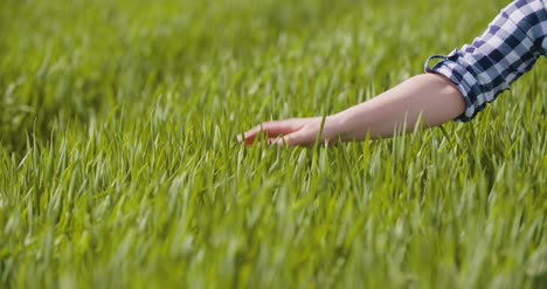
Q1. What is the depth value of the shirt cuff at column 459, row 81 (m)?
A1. 2.033 m

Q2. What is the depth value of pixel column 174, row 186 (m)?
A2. 1.921 m

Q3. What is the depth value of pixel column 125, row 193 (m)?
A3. 1.931 m

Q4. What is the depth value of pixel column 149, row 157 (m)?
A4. 2.155 m

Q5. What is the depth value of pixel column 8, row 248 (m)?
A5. 1.794 m

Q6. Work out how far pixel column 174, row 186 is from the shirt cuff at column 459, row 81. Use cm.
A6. 52.5 cm

